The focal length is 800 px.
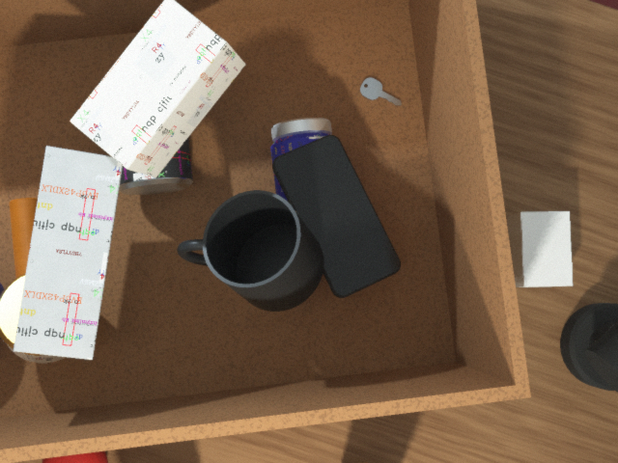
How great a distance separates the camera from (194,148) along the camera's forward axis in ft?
2.73

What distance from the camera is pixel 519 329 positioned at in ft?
1.99

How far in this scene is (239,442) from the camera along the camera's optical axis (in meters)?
0.81

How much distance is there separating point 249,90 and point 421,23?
0.19 m

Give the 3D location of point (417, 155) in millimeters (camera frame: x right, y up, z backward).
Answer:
(113, 79, -837)

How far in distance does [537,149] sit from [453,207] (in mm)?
156

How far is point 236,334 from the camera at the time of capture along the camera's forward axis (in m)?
0.82

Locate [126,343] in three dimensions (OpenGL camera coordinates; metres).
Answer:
(-0.185, -0.114, -0.814)

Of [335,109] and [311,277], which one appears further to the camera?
[335,109]

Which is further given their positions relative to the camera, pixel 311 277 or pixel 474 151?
pixel 311 277

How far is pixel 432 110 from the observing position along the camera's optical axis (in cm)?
79.2

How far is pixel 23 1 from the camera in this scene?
2.380 ft

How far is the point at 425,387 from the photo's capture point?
65.4 cm

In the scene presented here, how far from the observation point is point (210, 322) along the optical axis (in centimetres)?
81.7

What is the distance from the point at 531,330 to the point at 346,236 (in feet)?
0.76

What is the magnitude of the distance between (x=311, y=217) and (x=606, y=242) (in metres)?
0.32

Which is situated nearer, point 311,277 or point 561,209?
point 311,277
